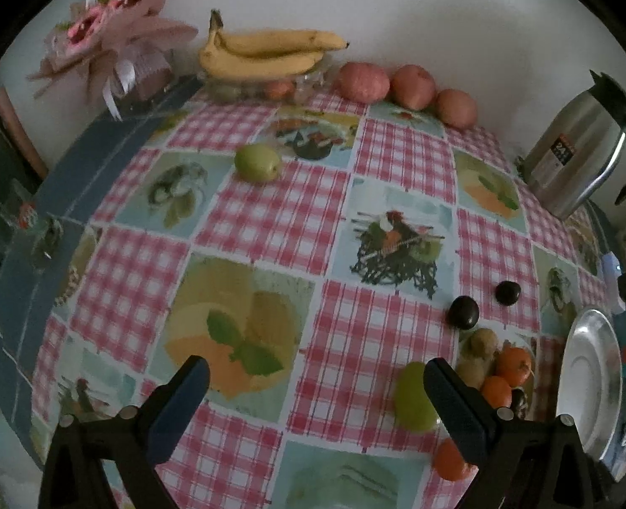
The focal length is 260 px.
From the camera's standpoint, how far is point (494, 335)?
0.171 m

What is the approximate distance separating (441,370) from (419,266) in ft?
0.476

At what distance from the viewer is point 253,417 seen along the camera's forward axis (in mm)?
154

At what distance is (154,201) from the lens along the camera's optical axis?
9.46 inches

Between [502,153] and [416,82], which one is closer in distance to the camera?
[416,82]

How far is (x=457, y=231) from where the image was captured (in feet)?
0.785

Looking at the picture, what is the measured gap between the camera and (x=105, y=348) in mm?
166

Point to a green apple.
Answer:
(258,163)

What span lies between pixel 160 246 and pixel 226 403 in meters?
0.154

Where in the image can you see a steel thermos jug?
(578, 150)

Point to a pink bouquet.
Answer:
(113, 49)

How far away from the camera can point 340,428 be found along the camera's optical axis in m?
0.153

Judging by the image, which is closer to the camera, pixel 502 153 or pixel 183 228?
pixel 183 228

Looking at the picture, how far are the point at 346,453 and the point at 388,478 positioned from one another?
4.3 centimetres

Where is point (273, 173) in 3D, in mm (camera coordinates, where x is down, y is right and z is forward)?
(-77, -37, 234)

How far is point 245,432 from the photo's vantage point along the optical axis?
0.484 feet

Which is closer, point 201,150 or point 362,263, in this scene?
point 362,263

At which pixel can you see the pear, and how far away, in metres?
(412,396), 0.142 metres

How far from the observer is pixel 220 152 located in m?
0.274

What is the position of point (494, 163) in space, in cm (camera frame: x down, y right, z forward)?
(-14.9, 27.7, 30.7)

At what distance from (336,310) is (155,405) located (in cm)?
15.2
